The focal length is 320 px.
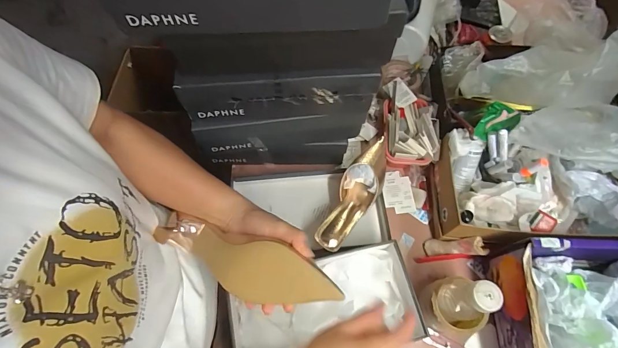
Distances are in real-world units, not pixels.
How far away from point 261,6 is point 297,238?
256 millimetres

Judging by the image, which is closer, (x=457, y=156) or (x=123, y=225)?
(x=123, y=225)

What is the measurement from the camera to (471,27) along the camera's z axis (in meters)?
0.861

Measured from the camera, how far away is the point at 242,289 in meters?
0.375

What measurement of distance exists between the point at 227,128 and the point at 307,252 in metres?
0.269

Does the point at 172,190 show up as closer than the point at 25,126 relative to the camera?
No

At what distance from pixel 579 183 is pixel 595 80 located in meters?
0.177

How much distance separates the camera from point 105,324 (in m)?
0.246

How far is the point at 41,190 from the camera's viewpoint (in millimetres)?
219

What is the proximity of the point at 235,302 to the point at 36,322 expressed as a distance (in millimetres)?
398

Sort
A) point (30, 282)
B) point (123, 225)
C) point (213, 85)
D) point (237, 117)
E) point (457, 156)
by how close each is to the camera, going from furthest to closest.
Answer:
1. point (457, 156)
2. point (237, 117)
3. point (213, 85)
4. point (123, 225)
5. point (30, 282)

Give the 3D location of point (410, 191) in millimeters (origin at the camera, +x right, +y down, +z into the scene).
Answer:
(212, 36, 677)

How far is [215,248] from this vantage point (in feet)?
1.309

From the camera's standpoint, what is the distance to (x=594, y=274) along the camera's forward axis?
0.500 meters

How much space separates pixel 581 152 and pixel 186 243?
61.4 centimetres

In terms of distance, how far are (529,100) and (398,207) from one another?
30.4 cm

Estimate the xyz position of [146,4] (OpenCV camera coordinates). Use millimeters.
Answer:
(-164, -171, 328)

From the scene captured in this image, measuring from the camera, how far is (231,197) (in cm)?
42.2

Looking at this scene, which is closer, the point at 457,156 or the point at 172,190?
the point at 172,190

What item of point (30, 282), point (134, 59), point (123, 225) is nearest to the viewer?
point (30, 282)

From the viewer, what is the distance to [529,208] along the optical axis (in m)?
0.565

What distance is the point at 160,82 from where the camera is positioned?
51.62 inches

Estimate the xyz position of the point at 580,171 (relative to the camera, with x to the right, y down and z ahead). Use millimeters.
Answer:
(478, -5, 571)
